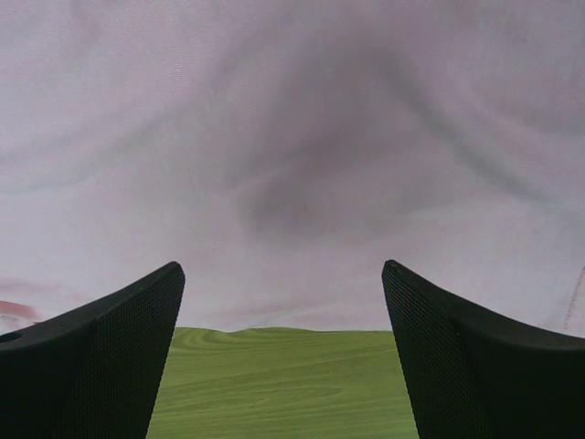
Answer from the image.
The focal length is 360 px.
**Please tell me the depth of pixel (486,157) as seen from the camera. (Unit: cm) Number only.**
14.7

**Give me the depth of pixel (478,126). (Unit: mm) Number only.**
141

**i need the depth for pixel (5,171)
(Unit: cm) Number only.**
19.7

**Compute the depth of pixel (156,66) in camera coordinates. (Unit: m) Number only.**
0.151

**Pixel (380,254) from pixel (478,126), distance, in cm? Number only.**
7.5

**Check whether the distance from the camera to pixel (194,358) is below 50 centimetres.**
yes

